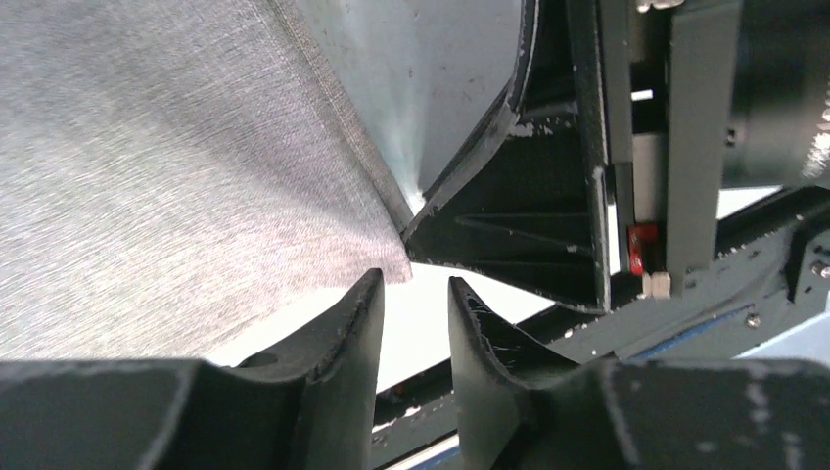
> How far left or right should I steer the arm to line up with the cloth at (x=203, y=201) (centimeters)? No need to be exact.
left by 8
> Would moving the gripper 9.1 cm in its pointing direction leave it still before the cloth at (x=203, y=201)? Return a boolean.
False
